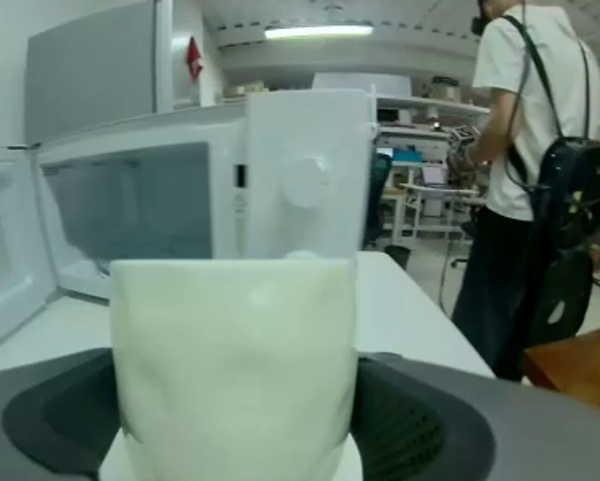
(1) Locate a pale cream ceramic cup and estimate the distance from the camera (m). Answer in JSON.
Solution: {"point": [232, 390], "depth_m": 0.054}
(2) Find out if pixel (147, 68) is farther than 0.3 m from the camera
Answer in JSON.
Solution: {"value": true}
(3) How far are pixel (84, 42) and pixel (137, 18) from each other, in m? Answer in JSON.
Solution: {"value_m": 0.186}
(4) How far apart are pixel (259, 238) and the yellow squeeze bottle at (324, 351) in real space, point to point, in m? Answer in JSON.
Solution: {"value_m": null}
